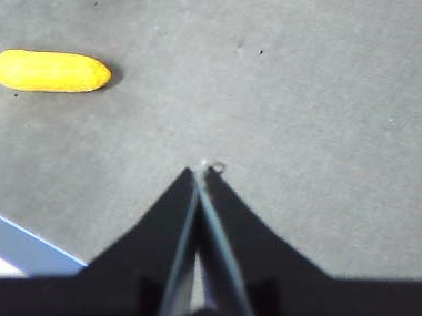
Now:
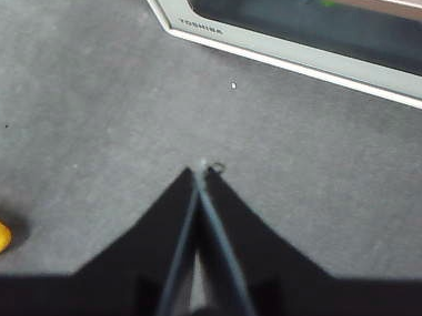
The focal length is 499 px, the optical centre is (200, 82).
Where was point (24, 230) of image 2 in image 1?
[120, 73]
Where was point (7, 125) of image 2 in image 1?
[96, 3]
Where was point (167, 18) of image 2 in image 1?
out of view
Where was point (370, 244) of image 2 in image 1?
[397, 61]
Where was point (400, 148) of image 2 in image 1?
out of view
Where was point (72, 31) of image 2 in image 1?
out of view
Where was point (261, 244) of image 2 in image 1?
on the gripper
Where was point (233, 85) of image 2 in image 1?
out of view
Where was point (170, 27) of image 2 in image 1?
out of view
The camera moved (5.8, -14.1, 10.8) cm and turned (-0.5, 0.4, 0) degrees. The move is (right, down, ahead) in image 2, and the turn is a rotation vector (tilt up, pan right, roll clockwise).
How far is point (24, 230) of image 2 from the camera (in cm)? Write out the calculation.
In image 1: (120, 73)
Lens distortion: small
Without the rotation = (120, 73) rotated by (0.5, -0.4, 0) degrees = (116, 69)
Parallax in y = 69 - 230 = -161 px
Pixels from centre = 69 - 82 = -13 px
Depth = (focal length * move down - pixels from centre * move ahead) / parallax = (499 * (-14.1) - (-13) * 10.8) / (-161) = (-7035.9 - (-140.4)) / (-161) = -6895.5 / (-161) = 42.8 cm
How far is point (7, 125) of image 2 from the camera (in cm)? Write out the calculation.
In image 1: (96, 3)
Lens distortion: small
Without the rotation = (96, 3) rotated by (0.5, -0.4, 0) degrees = (92, -2)
Parallax in y = -2 - 125 = -127 px
Pixels from centre = -2 - 82 = -84 px
Depth = (focal length * move down - pixels from centre * move ahead) / parallax = (499 * (-14.1) - (-84) * 10.8) / (-127) = (-7035.9 - (-907.2)) / (-127) = -6128.7 / (-127) = 48.3 cm
